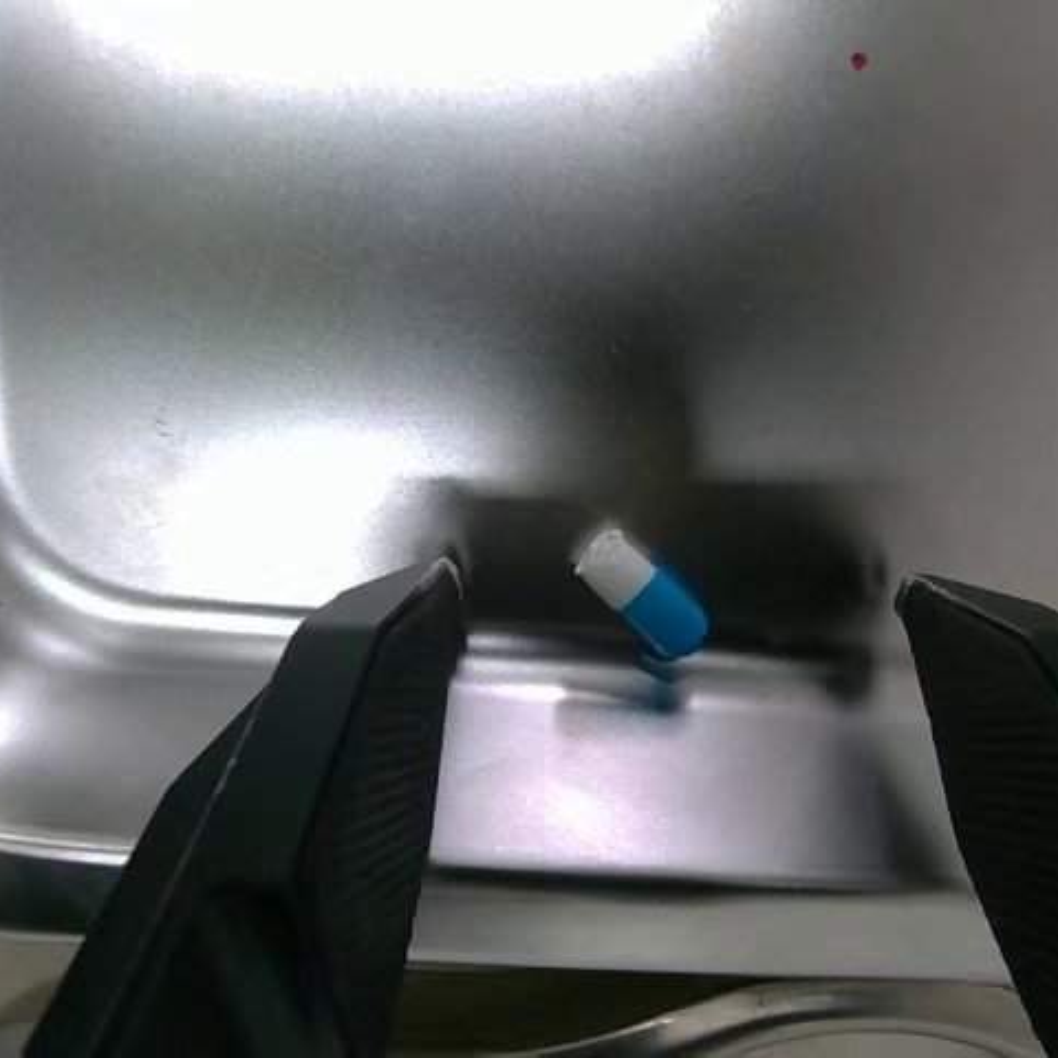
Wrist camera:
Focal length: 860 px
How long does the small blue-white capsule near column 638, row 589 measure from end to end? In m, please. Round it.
0.02 meters
